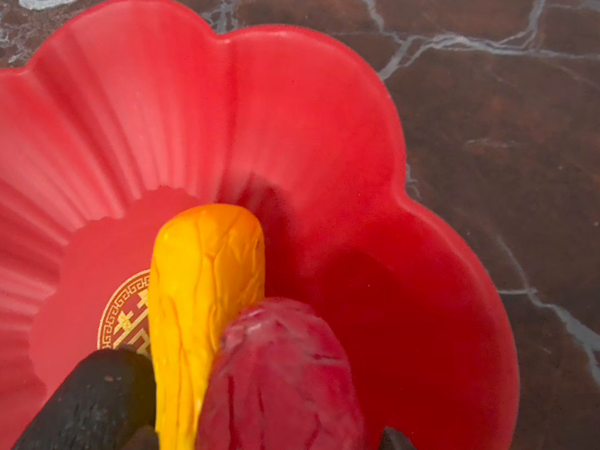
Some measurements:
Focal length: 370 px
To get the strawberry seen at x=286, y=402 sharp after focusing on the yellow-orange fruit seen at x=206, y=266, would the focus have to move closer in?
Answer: yes
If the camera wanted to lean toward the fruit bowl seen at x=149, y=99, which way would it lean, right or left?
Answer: left
